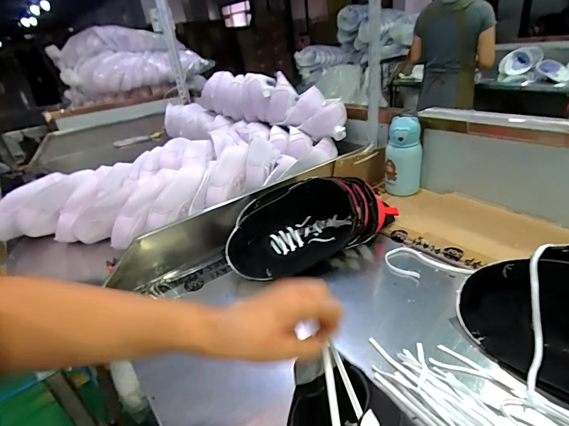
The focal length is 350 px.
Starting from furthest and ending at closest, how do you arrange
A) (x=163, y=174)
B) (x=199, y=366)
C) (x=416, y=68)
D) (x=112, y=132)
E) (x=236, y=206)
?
(x=416, y=68)
(x=112, y=132)
(x=163, y=174)
(x=236, y=206)
(x=199, y=366)

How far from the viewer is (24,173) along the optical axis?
1.466 m

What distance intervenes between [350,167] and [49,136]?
4.638ft

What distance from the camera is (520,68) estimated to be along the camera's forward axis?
2.229 meters

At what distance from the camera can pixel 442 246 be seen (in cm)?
62.5

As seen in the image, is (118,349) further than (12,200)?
No

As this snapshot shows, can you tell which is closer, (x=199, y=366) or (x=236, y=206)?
(x=199, y=366)

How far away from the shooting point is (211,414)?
1.338 ft

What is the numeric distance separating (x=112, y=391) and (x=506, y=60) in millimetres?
2831

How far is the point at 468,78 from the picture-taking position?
2082 mm

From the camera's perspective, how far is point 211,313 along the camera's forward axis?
310mm

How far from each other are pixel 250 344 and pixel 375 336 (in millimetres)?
243

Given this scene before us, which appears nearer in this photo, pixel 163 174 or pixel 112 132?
pixel 163 174

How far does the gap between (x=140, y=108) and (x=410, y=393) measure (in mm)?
1777

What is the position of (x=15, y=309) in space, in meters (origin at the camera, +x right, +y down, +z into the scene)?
(-0.212, 0.077, 0.294)

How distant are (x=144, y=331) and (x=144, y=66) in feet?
5.660

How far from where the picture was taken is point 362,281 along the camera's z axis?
0.601m

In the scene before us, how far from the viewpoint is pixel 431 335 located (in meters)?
0.464

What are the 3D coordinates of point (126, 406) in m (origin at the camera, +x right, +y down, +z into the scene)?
(-0.573, 0.710, 1.309)

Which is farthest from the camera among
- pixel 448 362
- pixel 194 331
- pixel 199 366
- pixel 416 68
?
pixel 416 68

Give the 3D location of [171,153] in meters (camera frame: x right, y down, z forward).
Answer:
(-0.270, -0.144, 0.884)

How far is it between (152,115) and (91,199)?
1.062 metres

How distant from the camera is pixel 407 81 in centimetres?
258.5
